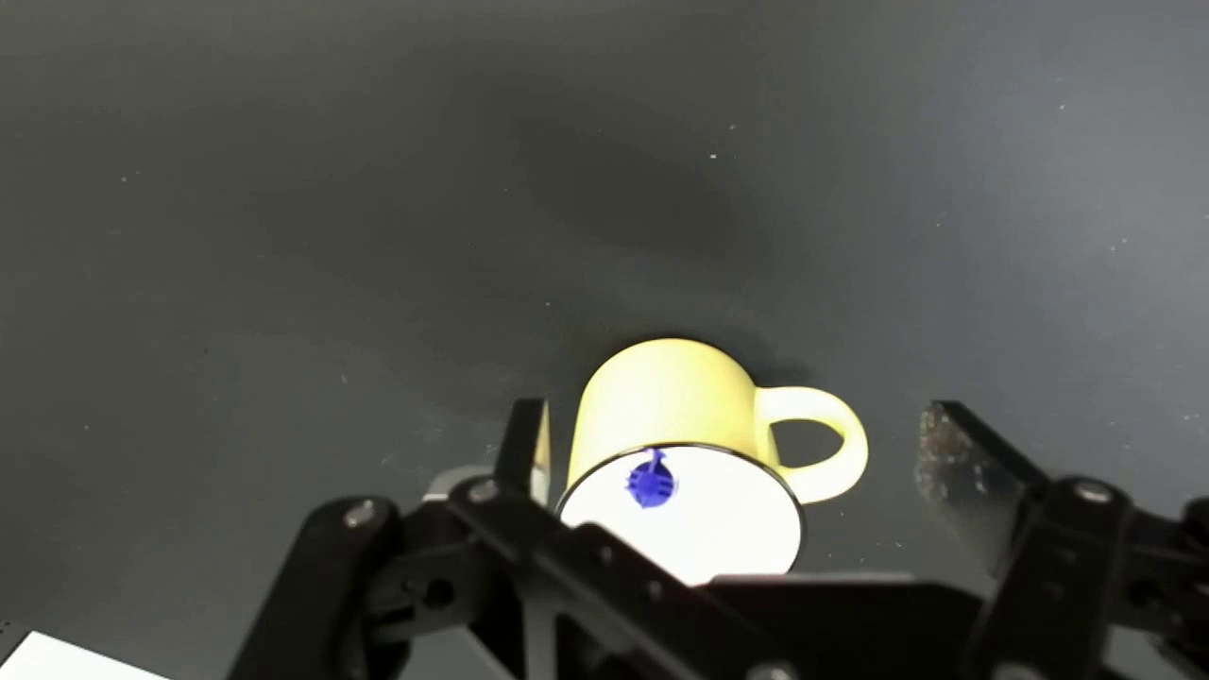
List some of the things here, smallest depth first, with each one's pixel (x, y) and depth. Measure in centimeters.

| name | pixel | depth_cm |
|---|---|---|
| blue plastic object | [650, 484] | 24.2 |
| yellow mug | [673, 450] | 24.6 |

